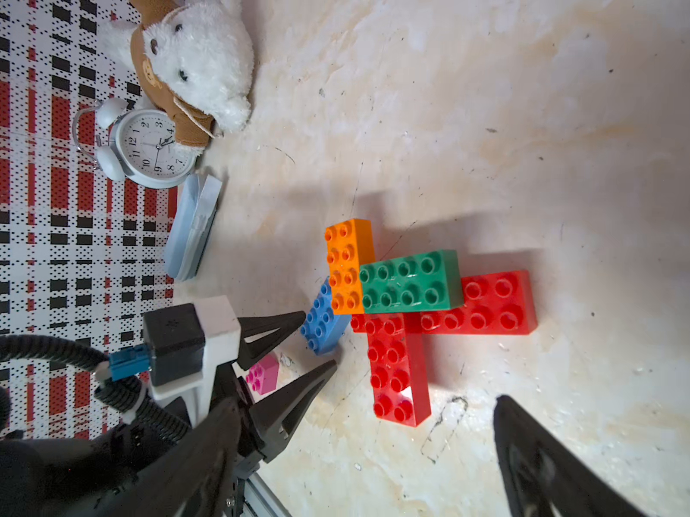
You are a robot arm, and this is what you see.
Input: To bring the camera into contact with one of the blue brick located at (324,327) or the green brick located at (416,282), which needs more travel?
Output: the blue brick
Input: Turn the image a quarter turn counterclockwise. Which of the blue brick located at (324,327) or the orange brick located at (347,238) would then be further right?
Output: the blue brick
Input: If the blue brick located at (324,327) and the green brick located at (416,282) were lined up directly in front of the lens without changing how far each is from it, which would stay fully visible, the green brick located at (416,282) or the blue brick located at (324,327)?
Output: the green brick
